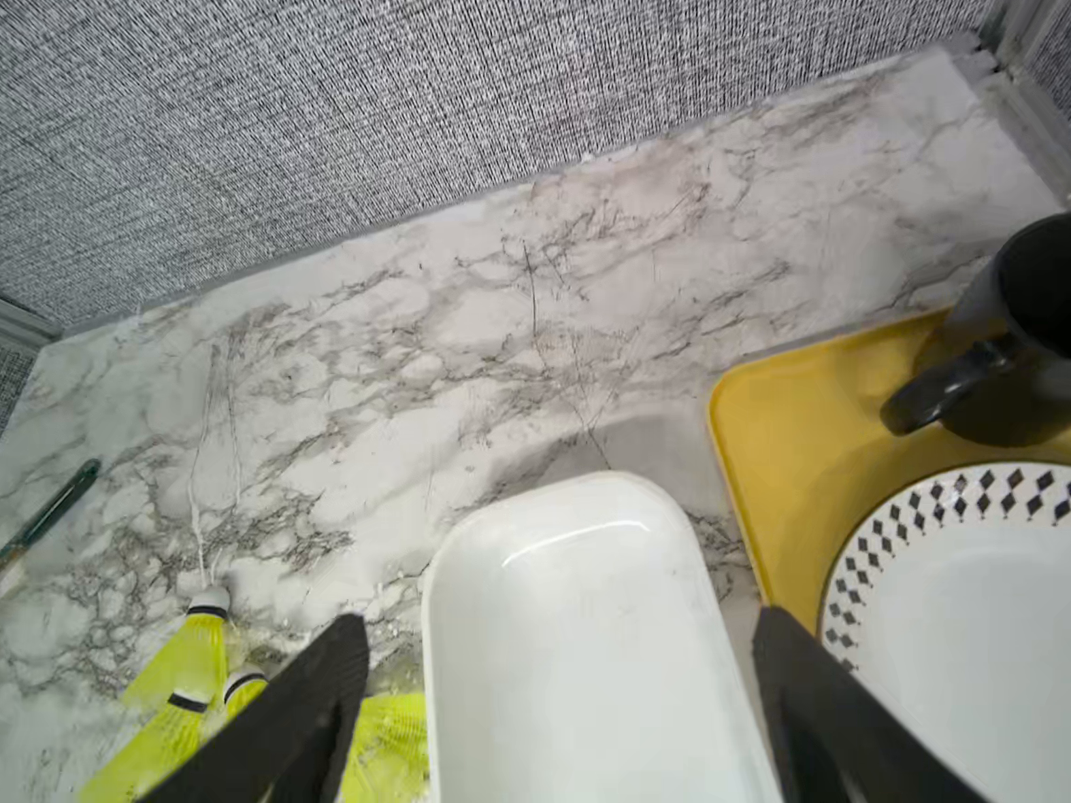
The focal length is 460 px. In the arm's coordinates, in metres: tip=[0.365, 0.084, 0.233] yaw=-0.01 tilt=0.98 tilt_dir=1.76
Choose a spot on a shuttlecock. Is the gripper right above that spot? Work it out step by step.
Shuttlecock: at (186, 668)
Spot straight below the gripper: (662, 646)
Gap right in the picture ≈ -0.340 m
Gap up in the picture ≈ -0.017 m
Picture right, in the arm's axes = (cos(yaw), sin(yaw)) = (cos(-0.01), sin(-0.01)) = (1.000, -0.010)
Picture up, in the arm's axes = (-sin(yaw), cos(yaw)) = (0.010, 1.000)
Move = gap right · picture right + gap up · picture up = -0.340 · (1.000, -0.010) + (-0.017) · (0.010, 1.000) = (-0.340, -0.014) m
Goal = tip + move = (0.365, 0.084) + (-0.340, -0.014) = (0.025, 0.070) m
Length of the move = √((-0.340)² + (-0.014)²) = 0.340 m
Lined up (within 0.02 m)? 0.340 ≥ 0.02, so no
